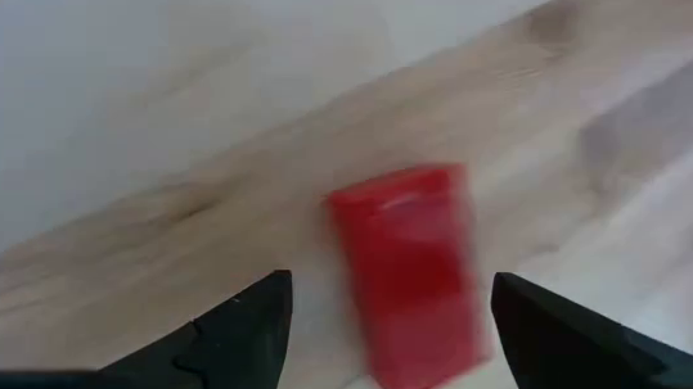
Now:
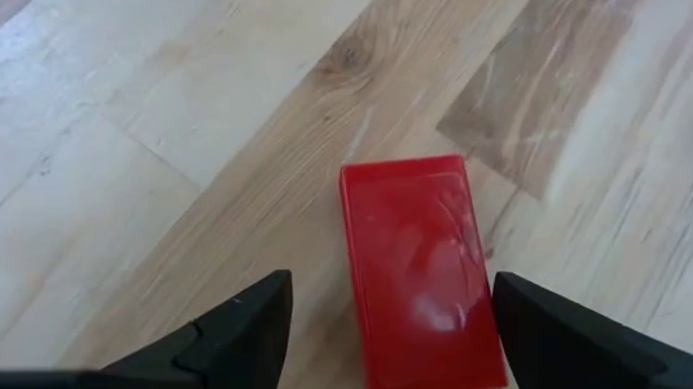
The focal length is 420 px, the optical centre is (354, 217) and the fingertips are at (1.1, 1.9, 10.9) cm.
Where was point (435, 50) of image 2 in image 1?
[616, 60]
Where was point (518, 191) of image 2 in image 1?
[592, 216]
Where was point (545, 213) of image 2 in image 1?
[601, 236]
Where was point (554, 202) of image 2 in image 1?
[611, 230]
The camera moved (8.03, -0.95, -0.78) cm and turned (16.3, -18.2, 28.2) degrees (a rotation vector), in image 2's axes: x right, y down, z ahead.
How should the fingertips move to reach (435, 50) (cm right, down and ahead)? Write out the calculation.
Same point in image 1: (616, 60)
Lens distortion: small
With the camera's turn undone = (616, 60) rotated by (-16.3, 18.2, -28.2) degrees = (695, 11)
Shift in x = 695 - 435 = 260 px
Pixels from centre = 695 - 354 = 341 px
Depth = (focal length · move right - pixels from centre · move ahead) / shift = (420 · 8.03 - 341 · (-0.78)) / 260 = (3372.6 - (-265.98)) / 260 = 3638.58 / 260 = 14.0 cm
Right of the camera = (x - centre x) · depth / focal length = (435 - 354) · 14.0 / 420 = 2.7 cm
Down from the camera = (y - centre y) · depth / focal length = (50 - 217) · 14.0 / 420 = -5.6 cm
From the fingertips = (right, down, depth) - fingertips = (2.7, -5.6, 14.0) - (1.1, 1.9, 10.9) = (1.6, -7.5, 3.1) cm
Between the fingers? no
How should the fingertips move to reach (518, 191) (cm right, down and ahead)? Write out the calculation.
Same point in image 1: (592, 216)
Lens distortion: small
With the camera's turn undone = (592, 216) rotated by (-16.3, 18.2, -28.2) degrees = (801, 165)
Shift in x = 801 - 518 = 283 px
Pixels from centre = 801 - 354 = 447 px
Depth = (focal length · move right - pixels from centre · move ahead) / shift = (420 · 8.03 - 447 · (-0.78)) / 283 = (3372.6 - (-348.66)) / 283 = 3721.26 / 283 = 13.1 cm
Right of the camera = (x - centre x) · depth / focal length = (518 - 354) · 13.1 / 420 = 5.1 cm
Down from the camera = (y - centre y) · depth / focal length = (191 - 217) · 13.1 / 420 = -0.8 cm
From the fingertips = (right, down, depth) - fingertips = (5.1, -0.8, 13.1) - (1.1, 1.9, 10.9) = (4.0, -2.7, 2.2) cm
Between the fingers? no
